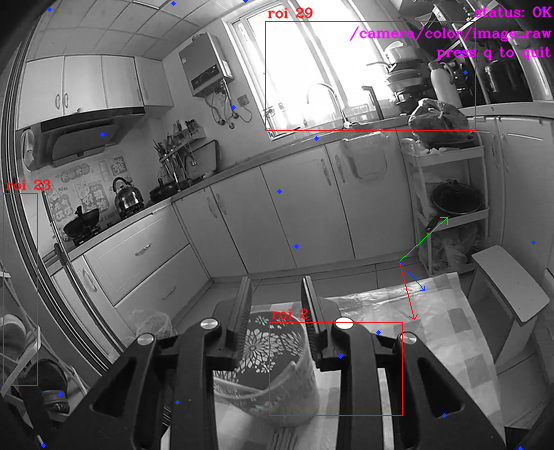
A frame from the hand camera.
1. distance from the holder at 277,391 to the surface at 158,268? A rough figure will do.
132 cm.
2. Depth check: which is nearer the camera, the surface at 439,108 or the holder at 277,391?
The holder at 277,391.
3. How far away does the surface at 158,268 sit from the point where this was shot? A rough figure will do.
122 cm.
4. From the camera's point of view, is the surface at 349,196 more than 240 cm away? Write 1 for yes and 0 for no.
0
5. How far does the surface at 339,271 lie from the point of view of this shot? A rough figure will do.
126 cm.
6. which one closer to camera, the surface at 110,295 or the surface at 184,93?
The surface at 110,295.
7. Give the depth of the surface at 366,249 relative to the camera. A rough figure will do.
114 cm.
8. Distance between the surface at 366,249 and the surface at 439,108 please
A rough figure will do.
84 cm.
